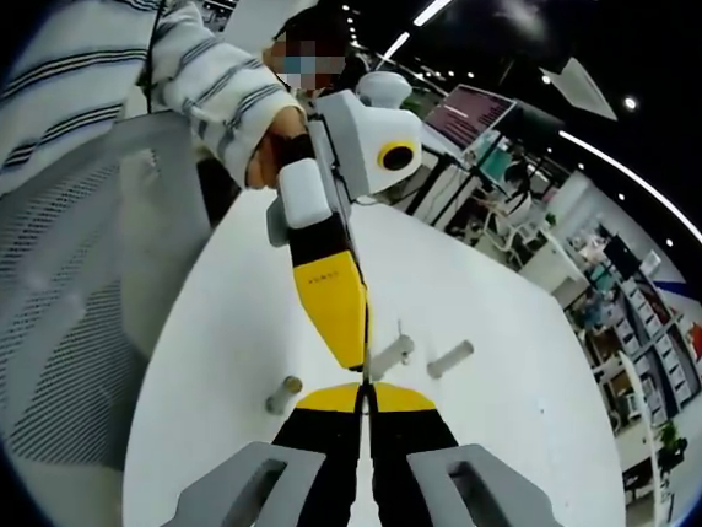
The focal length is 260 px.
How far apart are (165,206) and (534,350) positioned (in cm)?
70.8

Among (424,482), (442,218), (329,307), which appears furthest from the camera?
(442,218)

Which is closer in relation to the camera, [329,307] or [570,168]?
[329,307]

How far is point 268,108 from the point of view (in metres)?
0.15

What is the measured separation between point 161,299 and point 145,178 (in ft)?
0.41

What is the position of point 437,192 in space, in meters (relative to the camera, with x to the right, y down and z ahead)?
(0.684, -0.570, 1.953)

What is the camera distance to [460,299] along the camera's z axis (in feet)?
1.52

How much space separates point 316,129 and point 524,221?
245.1 cm

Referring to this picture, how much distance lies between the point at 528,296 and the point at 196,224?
849 mm

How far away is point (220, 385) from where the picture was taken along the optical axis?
185mm

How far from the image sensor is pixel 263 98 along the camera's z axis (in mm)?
152

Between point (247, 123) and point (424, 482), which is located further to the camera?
point (247, 123)

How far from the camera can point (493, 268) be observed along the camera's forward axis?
67.1 centimetres

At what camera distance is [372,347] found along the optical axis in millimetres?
292

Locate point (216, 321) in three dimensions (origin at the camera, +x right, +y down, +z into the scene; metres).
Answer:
(-0.130, 0.055, 0.226)

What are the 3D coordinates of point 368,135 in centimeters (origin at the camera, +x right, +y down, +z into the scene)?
(1.1, -7.9, 14.8)

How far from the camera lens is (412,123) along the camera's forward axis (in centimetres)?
15.4

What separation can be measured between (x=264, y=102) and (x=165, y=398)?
0.24 metres

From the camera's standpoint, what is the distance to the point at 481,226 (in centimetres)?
216.7

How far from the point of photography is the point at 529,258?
9.627ft

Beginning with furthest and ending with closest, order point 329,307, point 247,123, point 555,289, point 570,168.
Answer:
point 570,168 > point 555,289 > point 247,123 > point 329,307

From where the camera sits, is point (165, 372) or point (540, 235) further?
point (540, 235)

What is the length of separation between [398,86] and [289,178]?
0.363ft
